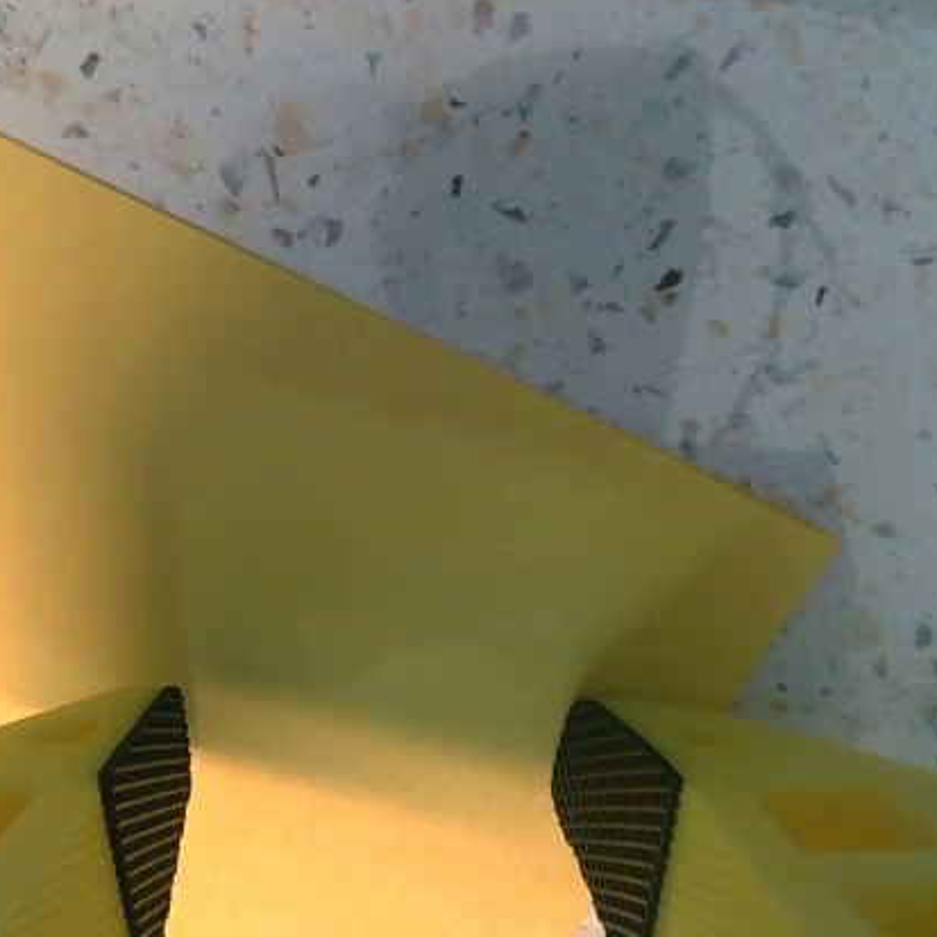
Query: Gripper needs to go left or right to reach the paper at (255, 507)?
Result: left
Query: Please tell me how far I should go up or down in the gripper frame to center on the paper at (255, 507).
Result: up: 2.3 cm
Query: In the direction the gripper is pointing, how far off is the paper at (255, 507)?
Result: about 0.8 cm
